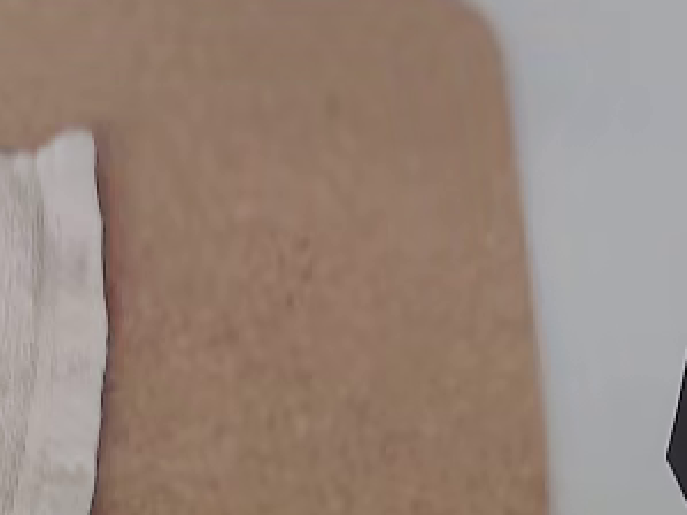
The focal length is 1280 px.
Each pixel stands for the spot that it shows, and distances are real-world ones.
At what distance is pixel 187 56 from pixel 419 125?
0.245ft

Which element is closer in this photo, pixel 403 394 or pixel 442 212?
pixel 403 394

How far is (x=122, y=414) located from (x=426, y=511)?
0.08 metres

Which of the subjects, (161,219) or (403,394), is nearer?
(403,394)

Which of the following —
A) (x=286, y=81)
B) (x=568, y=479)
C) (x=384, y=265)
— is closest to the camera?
(x=568, y=479)

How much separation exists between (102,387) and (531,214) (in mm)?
124

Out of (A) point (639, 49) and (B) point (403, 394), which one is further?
(A) point (639, 49)

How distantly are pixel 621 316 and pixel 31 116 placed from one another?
0.18 meters

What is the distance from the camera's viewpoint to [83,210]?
13.68 inches

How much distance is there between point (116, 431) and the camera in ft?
1.03

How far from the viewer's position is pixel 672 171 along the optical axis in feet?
1.15

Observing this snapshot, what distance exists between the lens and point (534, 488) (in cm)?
30.1

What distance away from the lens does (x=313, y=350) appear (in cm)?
32.4

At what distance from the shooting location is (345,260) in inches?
13.30

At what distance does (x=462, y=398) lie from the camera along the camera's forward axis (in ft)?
1.03

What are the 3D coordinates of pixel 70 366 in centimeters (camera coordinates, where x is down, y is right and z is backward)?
(2.8, -7.0, -32.2)

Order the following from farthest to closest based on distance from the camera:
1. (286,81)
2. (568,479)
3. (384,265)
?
(286,81)
(384,265)
(568,479)

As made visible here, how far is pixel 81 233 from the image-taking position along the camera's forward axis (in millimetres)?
343

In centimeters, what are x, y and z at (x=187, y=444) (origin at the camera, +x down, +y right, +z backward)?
(4.7, -3.8, -31.1)

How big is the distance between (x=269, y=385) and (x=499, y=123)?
10.3 cm

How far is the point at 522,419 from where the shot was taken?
1.020 feet

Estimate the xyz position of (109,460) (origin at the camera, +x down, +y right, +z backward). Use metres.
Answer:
(0.051, -0.058, -0.309)

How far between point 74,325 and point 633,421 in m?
0.15
